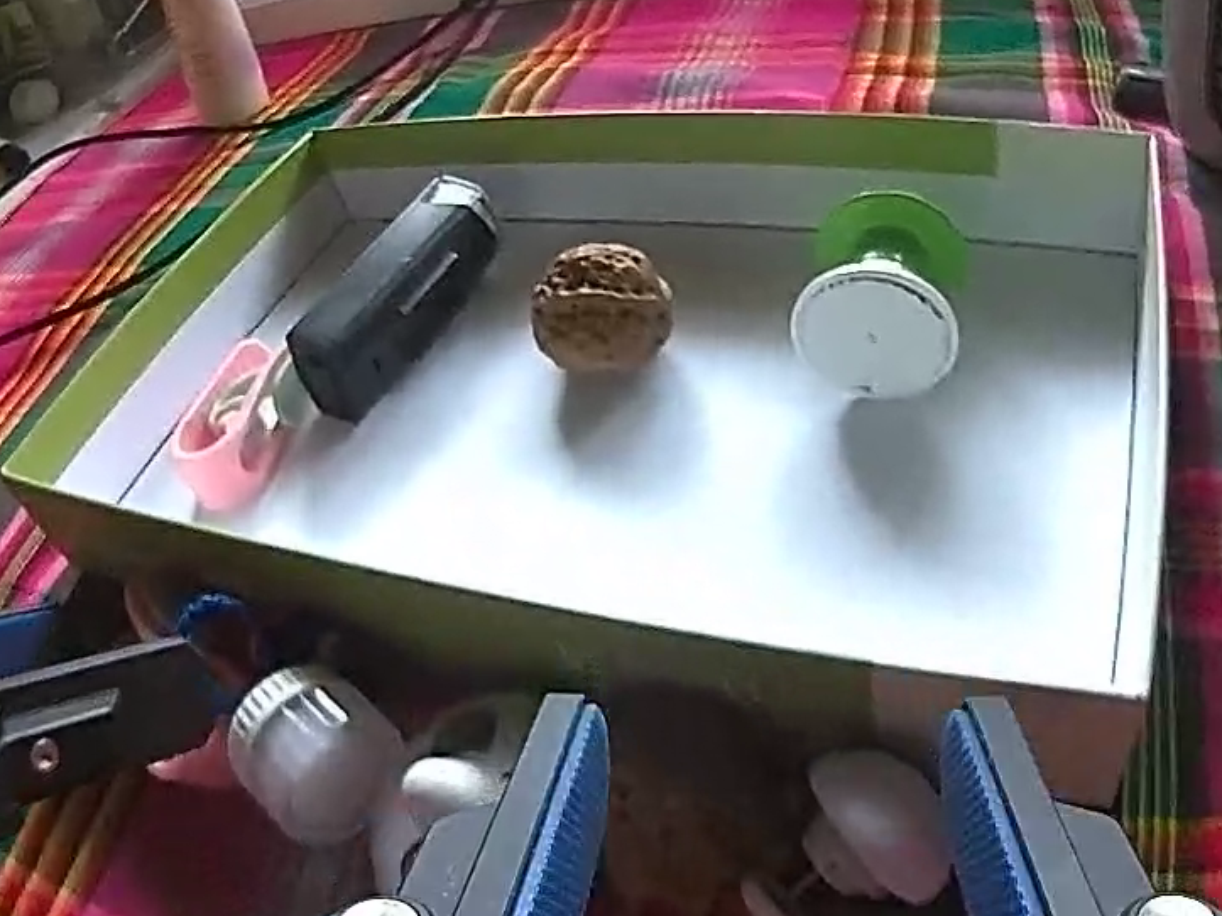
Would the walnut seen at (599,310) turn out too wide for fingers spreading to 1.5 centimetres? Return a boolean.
true
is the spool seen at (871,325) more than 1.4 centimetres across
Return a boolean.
true
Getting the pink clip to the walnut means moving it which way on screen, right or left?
right
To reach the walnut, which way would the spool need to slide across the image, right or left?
left
